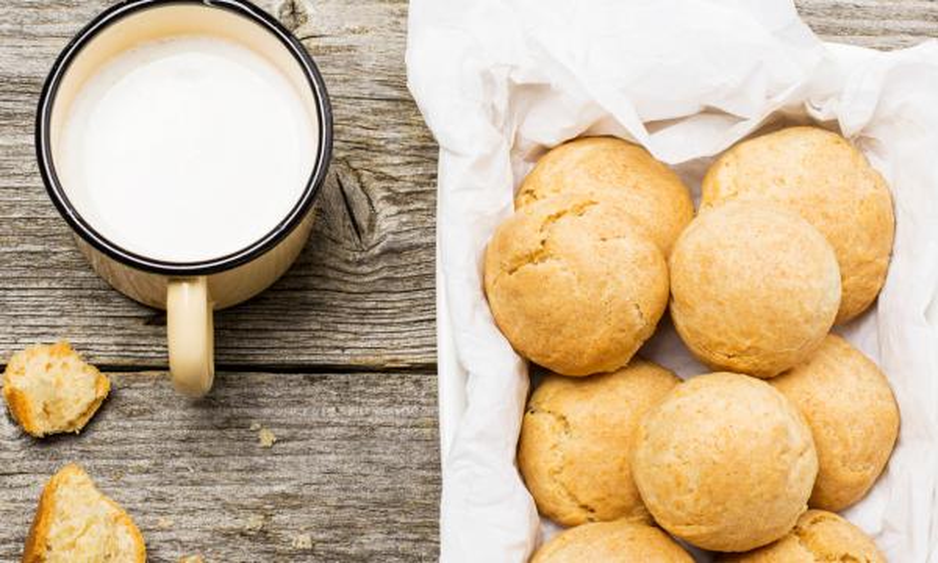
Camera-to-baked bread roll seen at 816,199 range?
22.5 inches
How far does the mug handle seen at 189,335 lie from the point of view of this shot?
22.6 inches
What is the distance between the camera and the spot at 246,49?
24.2 inches
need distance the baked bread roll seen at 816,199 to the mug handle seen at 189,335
7.3 inches
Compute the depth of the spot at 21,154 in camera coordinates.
25.4 inches
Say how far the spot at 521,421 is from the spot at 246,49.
5.8 inches
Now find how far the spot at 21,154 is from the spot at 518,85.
6.6 inches
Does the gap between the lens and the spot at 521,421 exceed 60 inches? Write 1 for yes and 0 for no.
0
